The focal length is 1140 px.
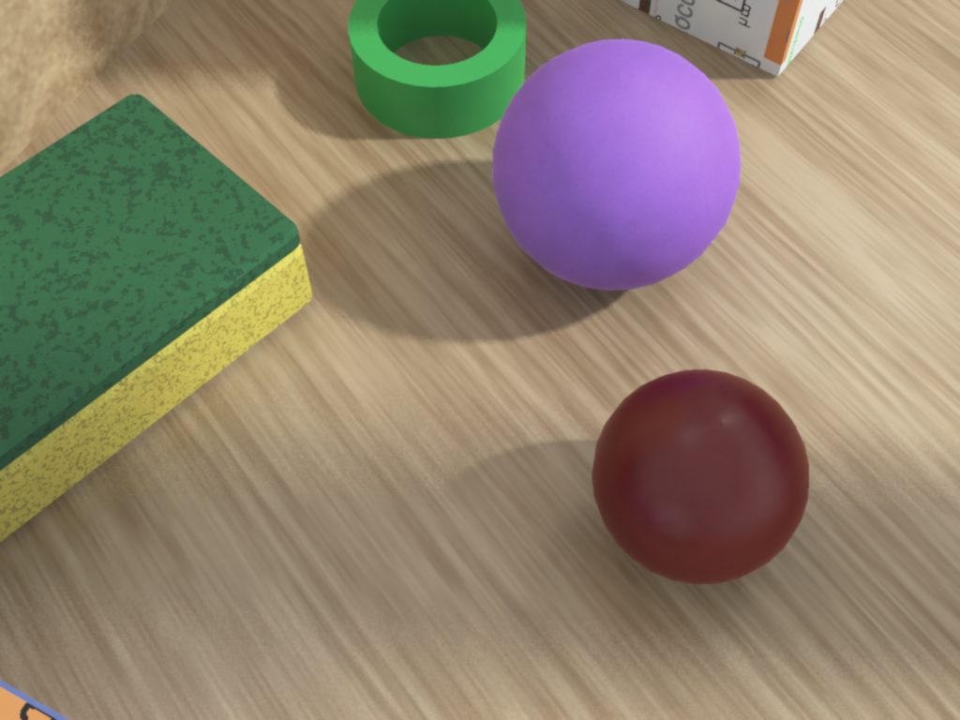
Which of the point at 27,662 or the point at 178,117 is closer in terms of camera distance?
the point at 27,662

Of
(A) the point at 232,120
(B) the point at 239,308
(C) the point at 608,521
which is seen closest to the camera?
(C) the point at 608,521

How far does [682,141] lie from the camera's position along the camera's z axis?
23.8 centimetres

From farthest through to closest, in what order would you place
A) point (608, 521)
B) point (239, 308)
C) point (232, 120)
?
point (232, 120), point (239, 308), point (608, 521)

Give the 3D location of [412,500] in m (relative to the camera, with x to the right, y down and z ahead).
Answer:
(-0.015, 0.031, 0.251)

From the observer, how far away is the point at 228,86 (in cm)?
31.8

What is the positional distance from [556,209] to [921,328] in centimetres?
9.8

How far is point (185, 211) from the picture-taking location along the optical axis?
0.258 m

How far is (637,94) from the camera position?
0.779 feet

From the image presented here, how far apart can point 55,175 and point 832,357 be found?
186mm

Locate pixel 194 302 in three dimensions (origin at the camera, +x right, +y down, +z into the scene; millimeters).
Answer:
(-61, -12, 245)

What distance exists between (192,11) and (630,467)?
204 mm

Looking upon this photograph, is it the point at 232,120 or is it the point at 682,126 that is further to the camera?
the point at 232,120

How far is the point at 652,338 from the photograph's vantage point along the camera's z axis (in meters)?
0.273

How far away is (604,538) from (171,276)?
110mm

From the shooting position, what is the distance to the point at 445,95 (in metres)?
0.293

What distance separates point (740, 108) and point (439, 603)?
16.1 centimetres

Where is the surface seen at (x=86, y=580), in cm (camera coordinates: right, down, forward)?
(-8.3, 4.7, 24.1)

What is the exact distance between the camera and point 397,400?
10.40 inches

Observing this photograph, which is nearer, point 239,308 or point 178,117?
point 239,308

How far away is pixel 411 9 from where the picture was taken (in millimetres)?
317

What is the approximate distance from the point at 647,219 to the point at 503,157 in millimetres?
36

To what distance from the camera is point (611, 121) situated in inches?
9.29
